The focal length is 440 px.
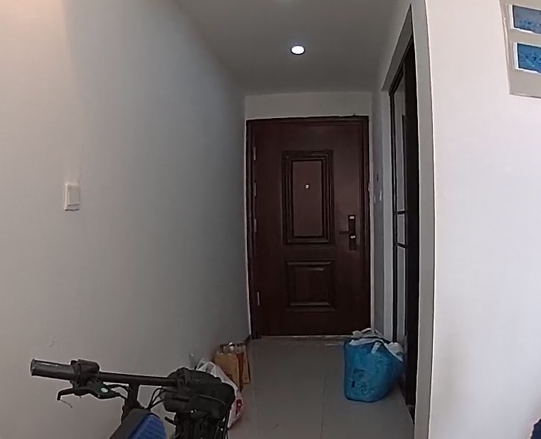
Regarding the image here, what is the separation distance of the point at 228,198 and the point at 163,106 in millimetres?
1498

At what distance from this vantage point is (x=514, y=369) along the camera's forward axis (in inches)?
56.02

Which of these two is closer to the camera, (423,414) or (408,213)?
(423,414)

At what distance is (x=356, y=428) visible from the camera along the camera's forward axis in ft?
7.318

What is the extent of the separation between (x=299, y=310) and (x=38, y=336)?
329.9cm

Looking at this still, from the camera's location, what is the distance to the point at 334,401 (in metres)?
2.622

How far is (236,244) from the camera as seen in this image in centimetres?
391.0

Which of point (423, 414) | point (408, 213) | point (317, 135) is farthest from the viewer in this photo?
point (317, 135)

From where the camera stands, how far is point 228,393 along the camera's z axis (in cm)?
164.3

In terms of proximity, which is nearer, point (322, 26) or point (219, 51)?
point (322, 26)

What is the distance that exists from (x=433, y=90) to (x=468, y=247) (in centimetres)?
60.3

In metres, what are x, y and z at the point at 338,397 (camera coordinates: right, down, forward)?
(0.434, 1.182, 2.701)

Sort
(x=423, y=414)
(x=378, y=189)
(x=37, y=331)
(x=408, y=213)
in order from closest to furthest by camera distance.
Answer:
(x=37, y=331) < (x=423, y=414) < (x=408, y=213) < (x=378, y=189)

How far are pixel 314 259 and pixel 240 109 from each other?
5.372 feet

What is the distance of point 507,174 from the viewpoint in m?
1.438

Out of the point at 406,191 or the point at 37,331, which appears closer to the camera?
the point at 37,331

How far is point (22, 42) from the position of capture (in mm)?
1096

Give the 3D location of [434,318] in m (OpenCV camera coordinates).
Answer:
(0.600, 0.357, 1.487)

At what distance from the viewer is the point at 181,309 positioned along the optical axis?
2.510 metres

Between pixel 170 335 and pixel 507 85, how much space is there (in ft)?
6.679

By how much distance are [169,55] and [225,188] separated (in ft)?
4.852

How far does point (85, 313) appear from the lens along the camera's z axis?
1487 mm

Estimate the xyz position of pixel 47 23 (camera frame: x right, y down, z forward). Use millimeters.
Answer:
(-756, -667, 1206)
